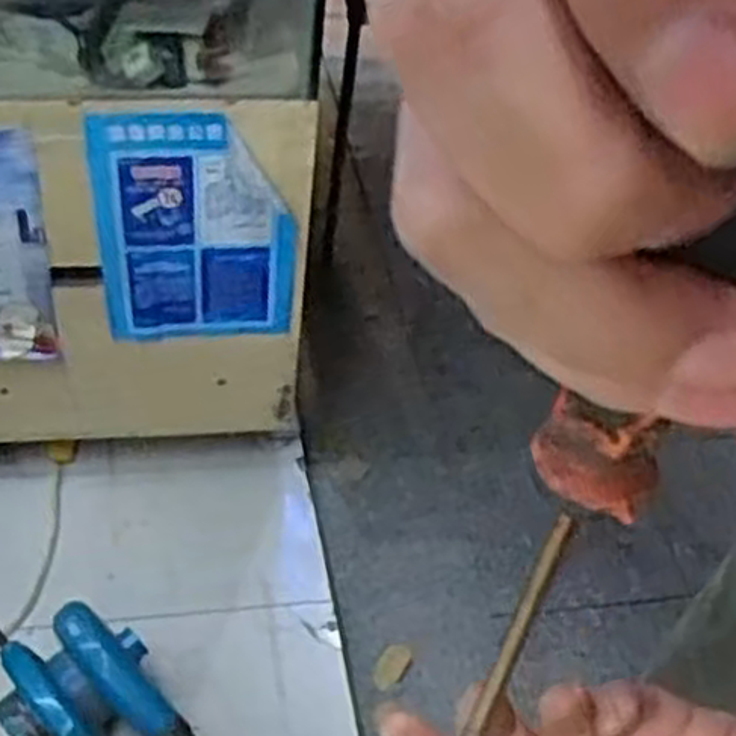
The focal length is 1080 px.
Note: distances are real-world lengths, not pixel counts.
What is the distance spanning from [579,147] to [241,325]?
1.15 meters

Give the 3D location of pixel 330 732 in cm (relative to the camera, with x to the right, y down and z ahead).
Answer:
(-4.5, 43.3, 123.2)

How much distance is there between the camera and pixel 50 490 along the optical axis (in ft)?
4.56

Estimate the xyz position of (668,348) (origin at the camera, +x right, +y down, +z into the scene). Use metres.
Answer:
(0.041, -0.002, 0.155)

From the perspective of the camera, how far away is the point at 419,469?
1.65 m

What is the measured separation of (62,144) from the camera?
1069mm

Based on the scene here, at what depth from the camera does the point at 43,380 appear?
1.27 meters

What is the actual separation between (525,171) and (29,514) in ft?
4.38

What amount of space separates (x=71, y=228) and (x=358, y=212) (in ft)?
3.06

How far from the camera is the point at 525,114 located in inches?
5.16

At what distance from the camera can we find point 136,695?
1.04 meters

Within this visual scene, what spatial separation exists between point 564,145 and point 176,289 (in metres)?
1.11

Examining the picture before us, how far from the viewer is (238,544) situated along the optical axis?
53.08 inches

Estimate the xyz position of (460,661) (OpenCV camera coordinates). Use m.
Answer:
(0.124, 0.394, 1.415)

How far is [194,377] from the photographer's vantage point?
1313mm

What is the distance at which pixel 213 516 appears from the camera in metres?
1.38
